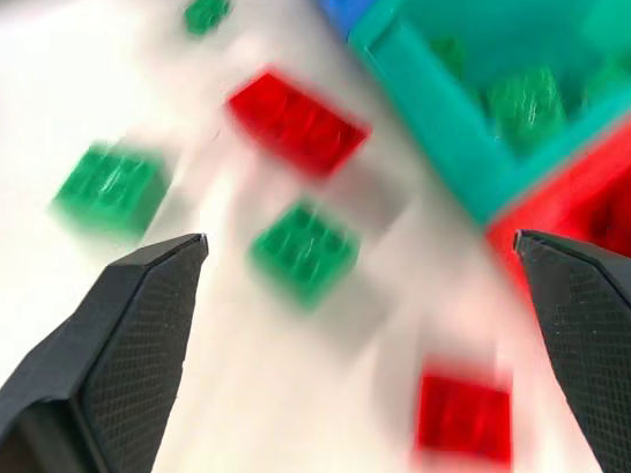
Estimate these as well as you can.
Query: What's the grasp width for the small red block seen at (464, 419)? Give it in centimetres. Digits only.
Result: 3.3
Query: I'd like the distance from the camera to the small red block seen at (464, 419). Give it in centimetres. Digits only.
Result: 16.1
